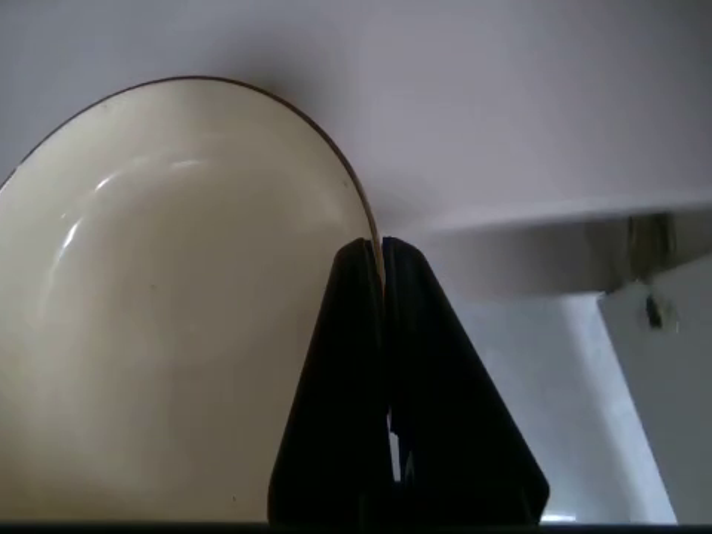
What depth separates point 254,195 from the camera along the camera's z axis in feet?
0.512

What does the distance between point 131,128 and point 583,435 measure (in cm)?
56.7

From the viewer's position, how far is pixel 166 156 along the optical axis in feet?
0.531

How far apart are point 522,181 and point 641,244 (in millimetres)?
176

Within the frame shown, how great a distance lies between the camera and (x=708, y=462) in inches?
12.34

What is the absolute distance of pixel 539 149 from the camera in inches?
8.68

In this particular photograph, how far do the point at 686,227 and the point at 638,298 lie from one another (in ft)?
0.298

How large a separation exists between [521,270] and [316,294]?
36.2 cm

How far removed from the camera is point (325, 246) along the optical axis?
0.148m

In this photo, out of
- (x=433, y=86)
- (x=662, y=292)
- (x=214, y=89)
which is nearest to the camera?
(x=214, y=89)

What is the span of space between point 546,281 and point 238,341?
0.378 metres

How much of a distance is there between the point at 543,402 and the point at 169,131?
21.07 inches

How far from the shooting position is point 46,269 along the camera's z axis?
161mm

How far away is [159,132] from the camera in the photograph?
0.521 feet

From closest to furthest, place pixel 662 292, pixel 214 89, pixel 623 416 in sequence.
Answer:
pixel 214 89 → pixel 662 292 → pixel 623 416

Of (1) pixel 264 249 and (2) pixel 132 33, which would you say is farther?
(2) pixel 132 33

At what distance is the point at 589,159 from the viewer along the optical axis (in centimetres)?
21.5

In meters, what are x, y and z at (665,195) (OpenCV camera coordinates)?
(0.128, -0.030, 0.206)

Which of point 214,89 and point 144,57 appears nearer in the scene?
point 214,89

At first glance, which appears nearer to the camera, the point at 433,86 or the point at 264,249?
the point at 264,249

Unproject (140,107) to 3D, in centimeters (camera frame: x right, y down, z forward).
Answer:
(-7.0, -5.2, 15.6)

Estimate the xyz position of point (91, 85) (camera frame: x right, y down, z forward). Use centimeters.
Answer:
(-15.0, -10.3, 27.0)

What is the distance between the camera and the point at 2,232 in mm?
156
